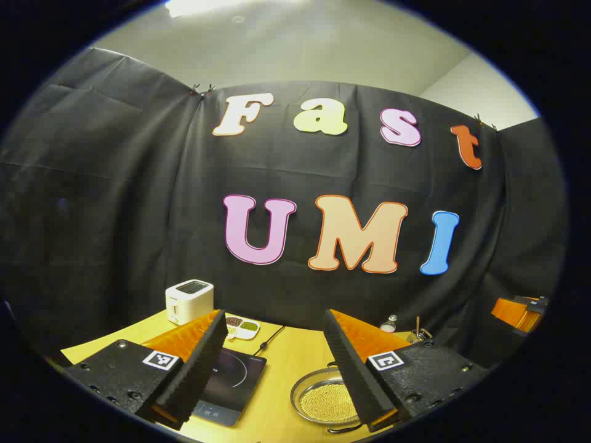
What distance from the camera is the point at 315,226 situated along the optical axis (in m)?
0.72

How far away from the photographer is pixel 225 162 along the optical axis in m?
0.79

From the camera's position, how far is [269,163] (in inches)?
29.67

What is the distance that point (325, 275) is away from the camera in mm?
719

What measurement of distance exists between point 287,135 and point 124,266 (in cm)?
96.5

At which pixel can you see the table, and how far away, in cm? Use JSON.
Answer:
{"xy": [288, 354], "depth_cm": 53.7}

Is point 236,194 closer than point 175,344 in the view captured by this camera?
No

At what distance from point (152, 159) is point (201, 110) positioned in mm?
413

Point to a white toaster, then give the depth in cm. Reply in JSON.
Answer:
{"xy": [188, 301], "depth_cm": 56.6}

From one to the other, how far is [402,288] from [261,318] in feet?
2.02

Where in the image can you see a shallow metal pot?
(321, 401)

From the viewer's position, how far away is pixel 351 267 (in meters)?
0.70

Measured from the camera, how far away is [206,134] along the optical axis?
80.0cm

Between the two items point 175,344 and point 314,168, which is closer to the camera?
point 175,344

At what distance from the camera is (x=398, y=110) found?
2.186 feet

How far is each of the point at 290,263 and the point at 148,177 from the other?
0.77 meters

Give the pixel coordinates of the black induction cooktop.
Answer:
[229,383]

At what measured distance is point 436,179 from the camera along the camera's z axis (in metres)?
0.62

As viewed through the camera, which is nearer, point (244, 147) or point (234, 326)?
point (234, 326)

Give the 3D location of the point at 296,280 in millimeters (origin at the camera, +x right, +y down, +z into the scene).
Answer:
(7, 261, 737)

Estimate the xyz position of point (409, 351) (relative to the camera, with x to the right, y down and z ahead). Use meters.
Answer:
(0.061, 0.074, 0.066)
